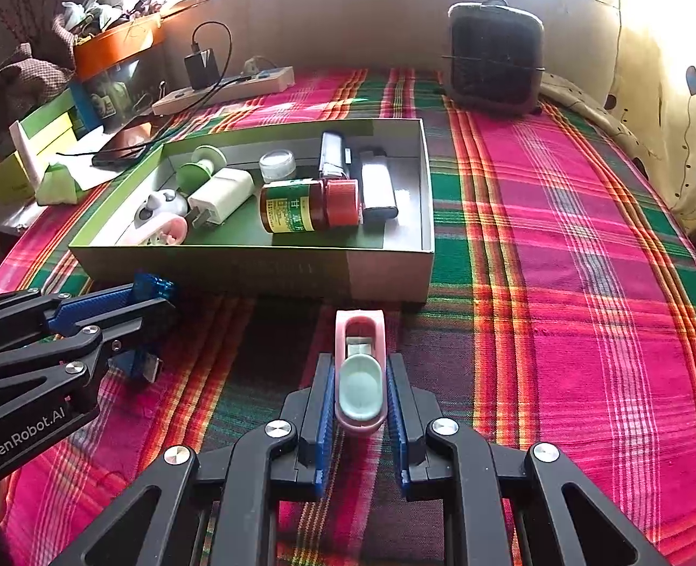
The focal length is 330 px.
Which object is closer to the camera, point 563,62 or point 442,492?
point 442,492

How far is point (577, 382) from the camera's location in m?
0.122

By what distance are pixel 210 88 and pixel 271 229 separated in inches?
16.70

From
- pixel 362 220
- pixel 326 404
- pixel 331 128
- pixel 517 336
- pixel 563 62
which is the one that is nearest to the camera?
pixel 326 404

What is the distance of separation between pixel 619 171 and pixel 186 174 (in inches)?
15.72

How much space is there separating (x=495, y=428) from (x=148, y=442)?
155 mm

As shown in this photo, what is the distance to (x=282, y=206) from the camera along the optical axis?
0.180m

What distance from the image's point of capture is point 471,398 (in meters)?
0.127

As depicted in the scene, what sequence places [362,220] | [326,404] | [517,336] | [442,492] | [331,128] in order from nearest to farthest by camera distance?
1. [442,492]
2. [326,404]
3. [517,336]
4. [362,220]
5. [331,128]

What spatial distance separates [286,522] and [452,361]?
0.319ft

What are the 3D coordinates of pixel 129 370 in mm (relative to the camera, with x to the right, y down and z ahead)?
(-112, 45, 139)

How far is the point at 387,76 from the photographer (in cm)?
44.1

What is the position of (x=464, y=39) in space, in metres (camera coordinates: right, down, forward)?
(0.126, -0.268, 0.274)

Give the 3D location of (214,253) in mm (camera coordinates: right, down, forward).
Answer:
(-65, -14, 151)

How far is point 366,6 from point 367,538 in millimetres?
645

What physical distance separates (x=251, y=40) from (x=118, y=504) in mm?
703

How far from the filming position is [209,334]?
0.530 ft

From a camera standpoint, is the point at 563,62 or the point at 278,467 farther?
the point at 563,62

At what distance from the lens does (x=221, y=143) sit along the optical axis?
0.259 m

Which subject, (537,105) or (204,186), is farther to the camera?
(537,105)

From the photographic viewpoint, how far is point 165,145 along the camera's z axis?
10.39 inches

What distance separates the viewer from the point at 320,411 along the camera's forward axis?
0.086 metres

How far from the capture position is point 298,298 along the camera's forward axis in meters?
0.171
